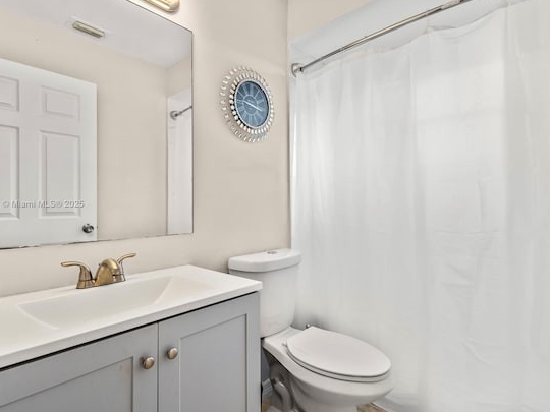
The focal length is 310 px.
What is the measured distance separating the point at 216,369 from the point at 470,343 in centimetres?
107

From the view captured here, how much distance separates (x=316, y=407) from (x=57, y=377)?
107cm

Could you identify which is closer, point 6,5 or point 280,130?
point 6,5

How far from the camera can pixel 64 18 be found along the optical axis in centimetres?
110

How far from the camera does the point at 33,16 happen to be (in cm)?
104

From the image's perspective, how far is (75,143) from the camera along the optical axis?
1127mm

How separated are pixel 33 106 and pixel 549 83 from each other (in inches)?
71.3

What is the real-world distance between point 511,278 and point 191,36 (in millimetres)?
1720

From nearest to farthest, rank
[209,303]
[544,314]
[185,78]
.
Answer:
[209,303] < [544,314] < [185,78]

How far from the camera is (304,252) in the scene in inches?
76.3

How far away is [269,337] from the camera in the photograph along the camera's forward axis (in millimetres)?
1521

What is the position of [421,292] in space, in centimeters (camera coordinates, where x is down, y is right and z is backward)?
(41, 69, -148)

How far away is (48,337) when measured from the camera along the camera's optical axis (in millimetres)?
700

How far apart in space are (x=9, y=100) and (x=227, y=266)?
105cm

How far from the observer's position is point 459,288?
4.44 feet

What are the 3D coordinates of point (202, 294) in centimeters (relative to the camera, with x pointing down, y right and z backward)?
(28, -23, -99)

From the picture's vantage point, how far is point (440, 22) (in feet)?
4.72

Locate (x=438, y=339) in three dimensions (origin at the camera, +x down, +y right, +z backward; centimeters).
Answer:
(60, 74, -141)

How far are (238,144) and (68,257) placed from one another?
926mm

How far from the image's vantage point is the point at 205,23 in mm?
1516

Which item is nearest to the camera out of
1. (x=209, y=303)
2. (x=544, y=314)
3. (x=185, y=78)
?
(x=209, y=303)

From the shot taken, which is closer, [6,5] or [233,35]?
[6,5]

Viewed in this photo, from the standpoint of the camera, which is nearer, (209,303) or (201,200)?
(209,303)
